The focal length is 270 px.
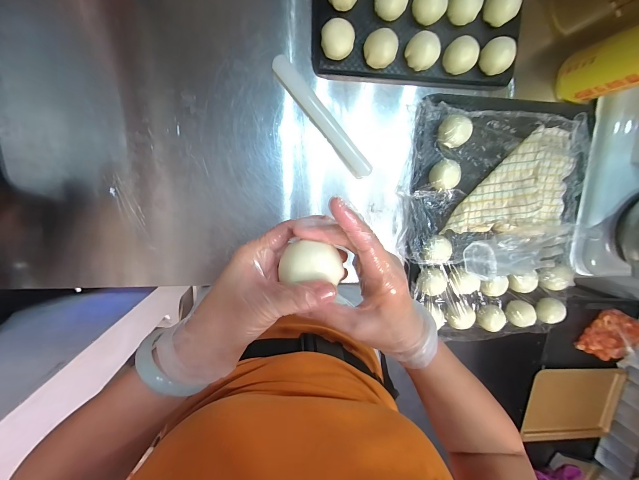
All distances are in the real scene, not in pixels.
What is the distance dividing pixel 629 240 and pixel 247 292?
2.283 feet

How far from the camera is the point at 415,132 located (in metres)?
0.464

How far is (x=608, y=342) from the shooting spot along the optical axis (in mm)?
1144

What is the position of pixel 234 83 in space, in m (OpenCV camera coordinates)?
(-0.132, -0.243, 0.420)

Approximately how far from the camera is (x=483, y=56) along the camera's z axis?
0.451 metres

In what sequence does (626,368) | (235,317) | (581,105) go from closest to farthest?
(235,317), (581,105), (626,368)

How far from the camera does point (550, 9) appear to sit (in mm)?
516

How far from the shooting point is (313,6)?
41.2 centimetres

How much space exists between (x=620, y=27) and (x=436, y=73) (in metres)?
0.267

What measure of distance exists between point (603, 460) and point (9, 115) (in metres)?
2.507

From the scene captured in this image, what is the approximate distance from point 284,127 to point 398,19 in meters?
0.248

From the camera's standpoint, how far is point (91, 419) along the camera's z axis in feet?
0.702

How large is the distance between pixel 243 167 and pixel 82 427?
358mm

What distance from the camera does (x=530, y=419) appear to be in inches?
59.37

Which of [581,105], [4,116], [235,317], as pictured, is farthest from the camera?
[581,105]

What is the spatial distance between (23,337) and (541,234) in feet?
3.207

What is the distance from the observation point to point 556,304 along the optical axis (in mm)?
555

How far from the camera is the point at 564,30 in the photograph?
49.8 centimetres

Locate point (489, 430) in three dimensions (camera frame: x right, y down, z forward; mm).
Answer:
(173, 193, 274)

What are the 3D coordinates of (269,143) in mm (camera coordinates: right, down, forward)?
(-82, -159, 445)

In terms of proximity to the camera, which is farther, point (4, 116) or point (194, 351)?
point (4, 116)

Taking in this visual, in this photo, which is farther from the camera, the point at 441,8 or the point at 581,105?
the point at 581,105

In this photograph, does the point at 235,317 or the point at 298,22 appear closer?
the point at 235,317
